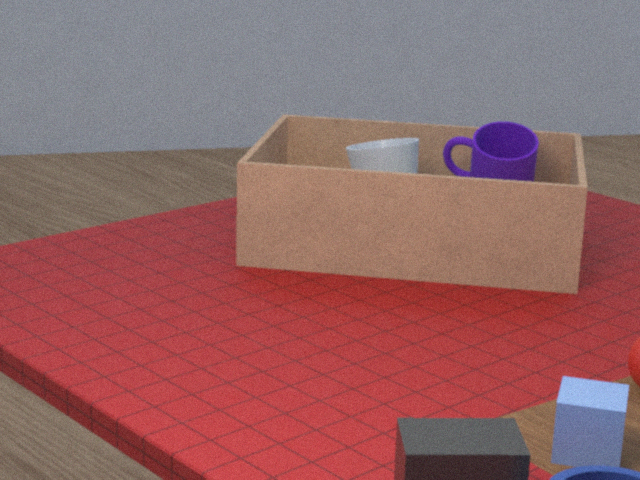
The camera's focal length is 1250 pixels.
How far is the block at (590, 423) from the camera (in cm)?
93.8
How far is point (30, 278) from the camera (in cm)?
135.7
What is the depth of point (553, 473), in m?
0.972
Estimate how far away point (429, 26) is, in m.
4.539
